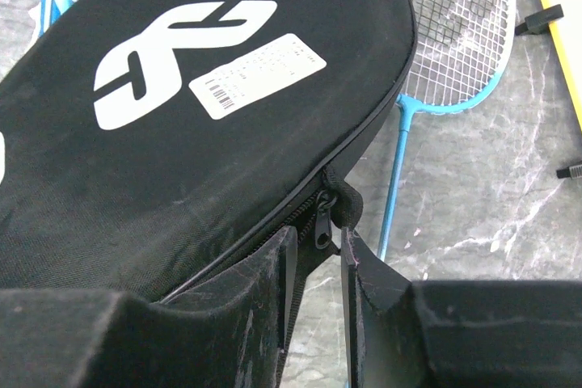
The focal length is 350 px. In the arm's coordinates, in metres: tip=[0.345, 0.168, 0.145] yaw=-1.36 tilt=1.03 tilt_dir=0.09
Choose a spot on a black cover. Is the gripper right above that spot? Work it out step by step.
Black cover: at (122, 205)
Going straight down, the gripper lands at: (294, 240)
Error right in the image ≈ -0.083 m
Error up in the image ≈ 0.013 m
Image right, in the arm's axes = (cos(yaw), sin(yaw)) = (cos(-1.36), sin(-1.36)) = (0.209, -0.978)
Image up, in the arm's axes = (-sin(yaw), cos(yaw)) = (0.978, 0.209)
Move = error right × image right + error up × image up = -0.083 × (0.209, -0.978) + 0.013 × (0.978, 0.209) = (-0.005, 0.084) m
New position = tip + move = (0.345, 0.168) + (-0.005, 0.084) = (0.340, 0.252) m
Distance to move = √((-0.005)² + 0.084²) = 0.084 m
Lined up (within 0.02 m)? 0.084 ≥ 0.02, so no
